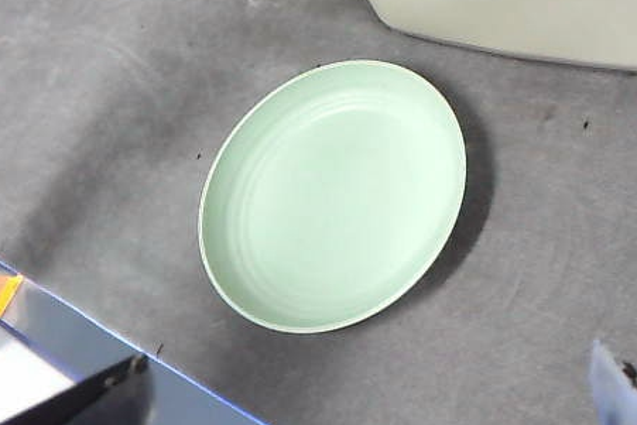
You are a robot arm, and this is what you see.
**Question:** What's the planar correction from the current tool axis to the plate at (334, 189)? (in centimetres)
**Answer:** left by 3; down by 5

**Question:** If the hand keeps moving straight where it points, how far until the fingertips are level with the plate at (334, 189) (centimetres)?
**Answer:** 32

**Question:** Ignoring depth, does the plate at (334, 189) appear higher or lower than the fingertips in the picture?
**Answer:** higher

